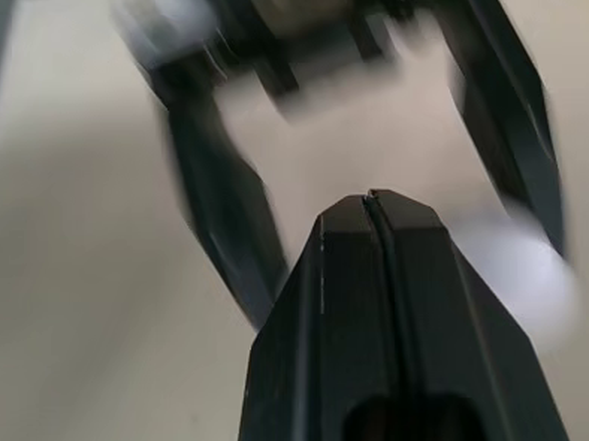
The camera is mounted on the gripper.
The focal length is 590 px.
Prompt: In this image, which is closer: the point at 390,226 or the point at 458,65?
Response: the point at 390,226

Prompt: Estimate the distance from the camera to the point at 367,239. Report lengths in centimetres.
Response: 8 centimetres

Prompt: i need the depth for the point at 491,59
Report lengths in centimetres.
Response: 13 centimetres

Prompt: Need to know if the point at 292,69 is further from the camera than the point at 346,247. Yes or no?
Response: yes

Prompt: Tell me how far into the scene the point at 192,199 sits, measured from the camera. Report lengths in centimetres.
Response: 13 centimetres

